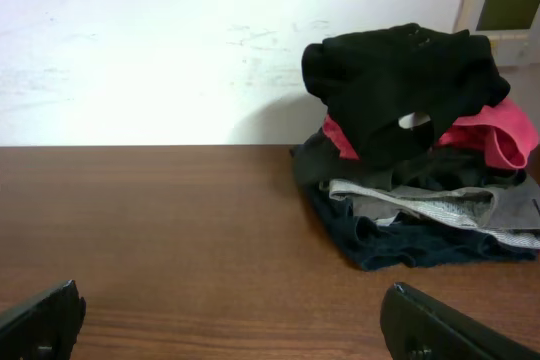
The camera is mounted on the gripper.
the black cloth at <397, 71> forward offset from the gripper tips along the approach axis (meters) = 0.27
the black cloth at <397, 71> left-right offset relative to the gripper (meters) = 0.17 to the right
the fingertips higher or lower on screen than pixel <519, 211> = lower
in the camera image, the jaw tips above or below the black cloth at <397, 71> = below
